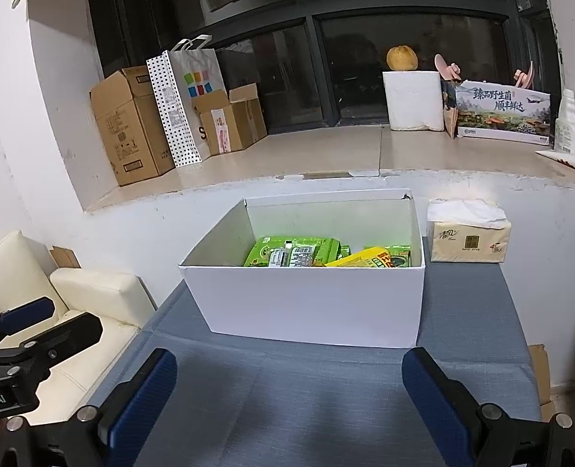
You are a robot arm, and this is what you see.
- quick check: pixel x=295, y=253 or pixel x=375, y=131 closer to cam?
- It looks like pixel x=295, y=253 is nearer.
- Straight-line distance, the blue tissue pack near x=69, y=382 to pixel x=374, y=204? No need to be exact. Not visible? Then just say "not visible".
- not visible
- Depth-wise, which is further back, the yellow packet or pixel x=85, y=385? Not visible? Then just say "not visible".
- I'd go with pixel x=85, y=385.
- Locate a tissue pack and estimate the distance from the camera (mm). Not visible? Then just say "not visible".
- x=468, y=235, 386 millimetres
